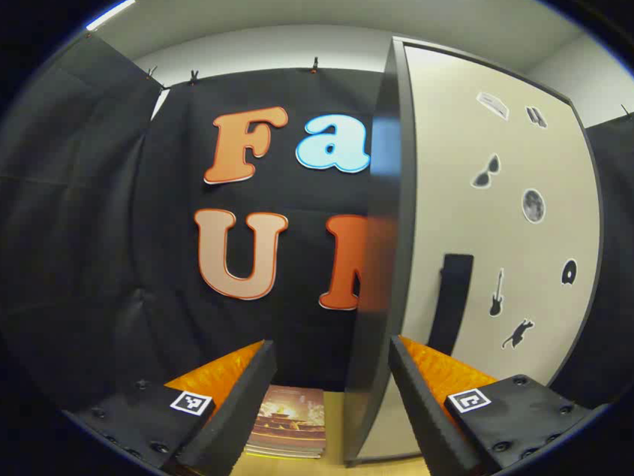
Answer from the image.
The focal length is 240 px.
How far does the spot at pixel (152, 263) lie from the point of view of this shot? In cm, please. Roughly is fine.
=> 70 centimetres.
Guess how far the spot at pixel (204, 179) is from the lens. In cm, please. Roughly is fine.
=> 73 centimetres.
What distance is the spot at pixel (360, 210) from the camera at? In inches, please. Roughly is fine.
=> 27 inches.
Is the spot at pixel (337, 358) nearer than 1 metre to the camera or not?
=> Yes.
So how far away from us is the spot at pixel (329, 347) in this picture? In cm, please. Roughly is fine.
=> 68 centimetres.
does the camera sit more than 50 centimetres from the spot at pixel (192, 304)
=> Yes.
